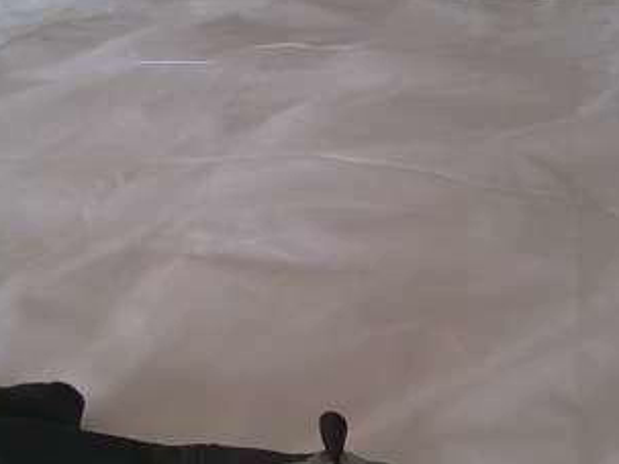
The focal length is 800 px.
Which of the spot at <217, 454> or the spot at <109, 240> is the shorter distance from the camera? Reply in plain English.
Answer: I'd say the spot at <217, 454>.
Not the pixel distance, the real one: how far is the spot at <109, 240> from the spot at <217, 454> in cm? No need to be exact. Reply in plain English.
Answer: Estimated: 23 cm.
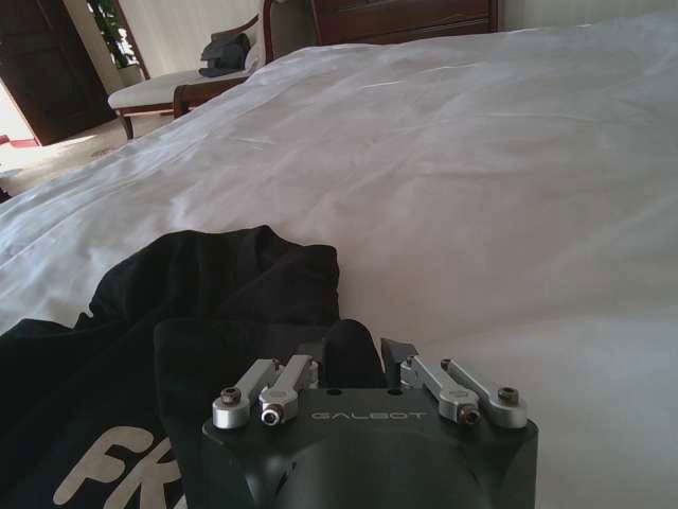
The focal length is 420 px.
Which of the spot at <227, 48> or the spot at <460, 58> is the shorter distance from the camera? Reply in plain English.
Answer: I'd say the spot at <460, 58>.
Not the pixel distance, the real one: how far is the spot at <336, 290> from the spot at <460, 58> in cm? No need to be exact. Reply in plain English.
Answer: Estimated: 77 cm.
